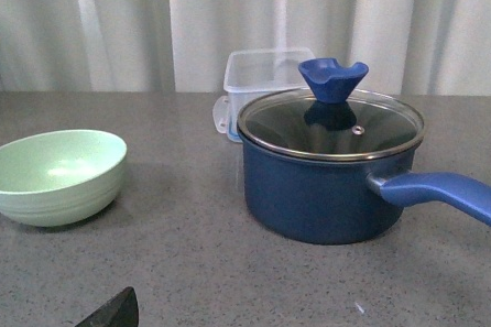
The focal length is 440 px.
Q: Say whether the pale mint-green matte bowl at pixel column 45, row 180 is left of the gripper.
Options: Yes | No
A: Yes
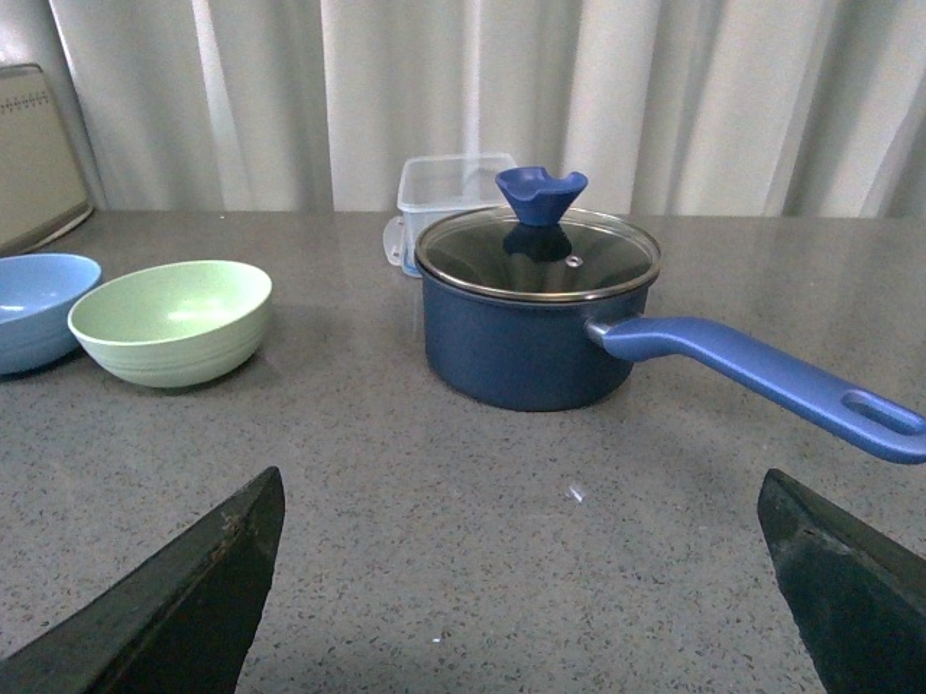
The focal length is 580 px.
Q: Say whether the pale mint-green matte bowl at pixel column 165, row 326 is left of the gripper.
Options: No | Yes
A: Yes
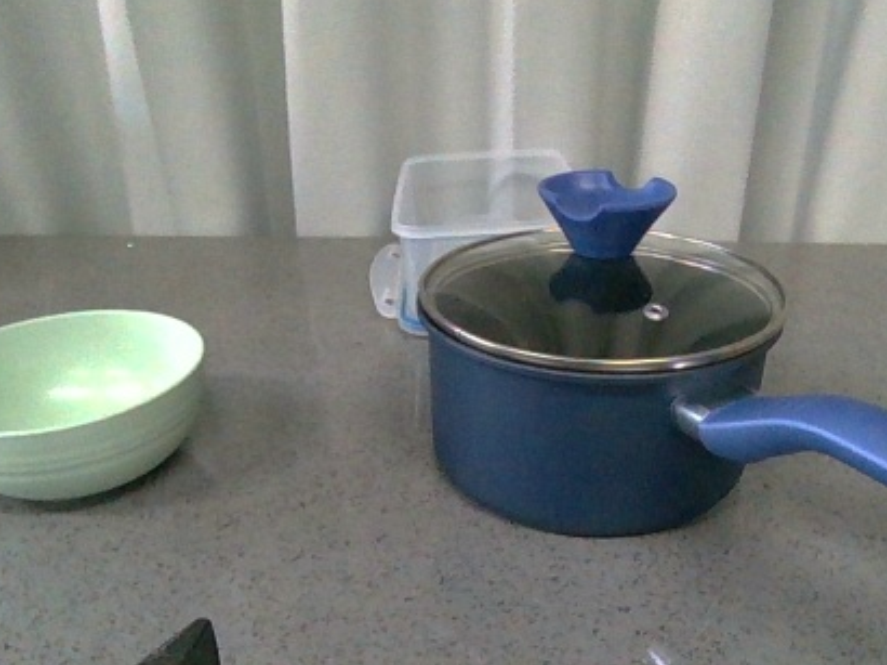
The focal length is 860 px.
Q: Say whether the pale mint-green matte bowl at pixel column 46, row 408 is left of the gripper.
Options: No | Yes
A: Yes
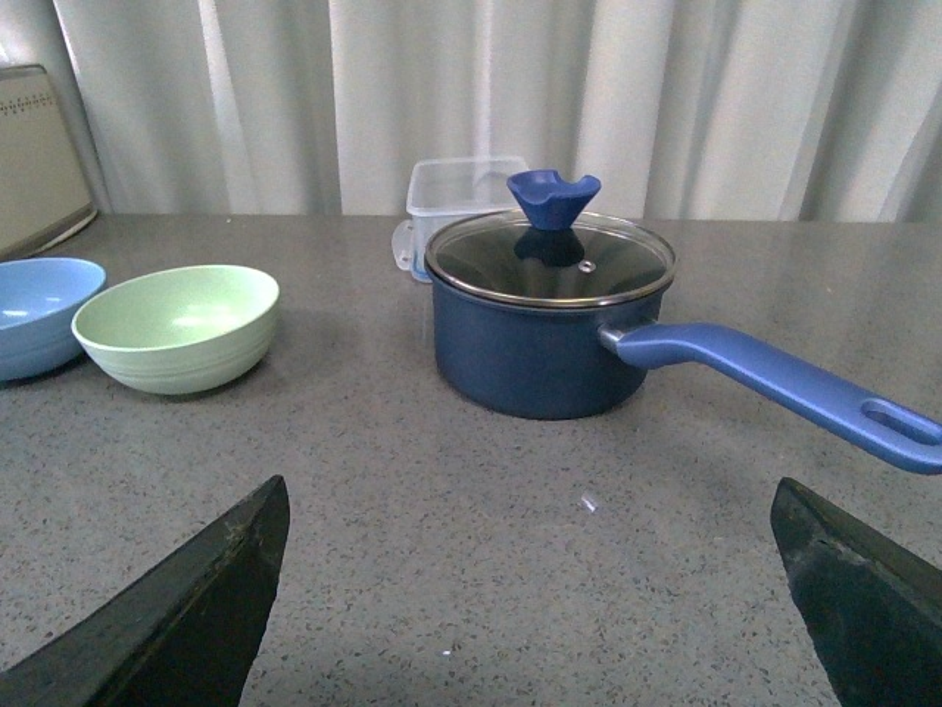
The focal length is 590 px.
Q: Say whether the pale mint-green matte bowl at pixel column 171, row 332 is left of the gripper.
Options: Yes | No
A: Yes
